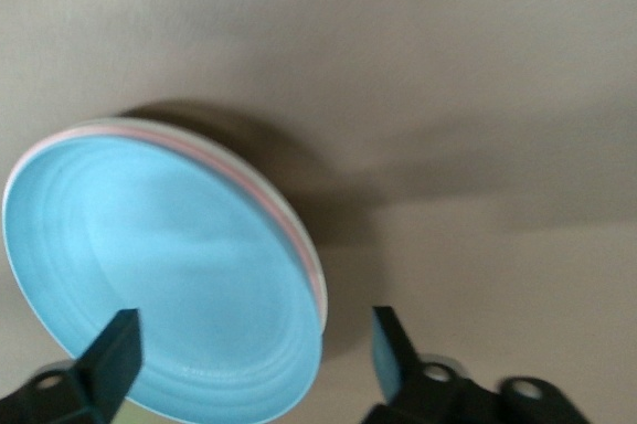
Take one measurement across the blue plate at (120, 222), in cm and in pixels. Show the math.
Physical size ≈ 19.0 cm
Edge pixels: (16, 166), (311, 385)
Apparent size = √((311 - 16)² + (385 - 166)²) = 367 px
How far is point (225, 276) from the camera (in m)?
0.242
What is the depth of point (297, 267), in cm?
19.2
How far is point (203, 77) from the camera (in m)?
0.220
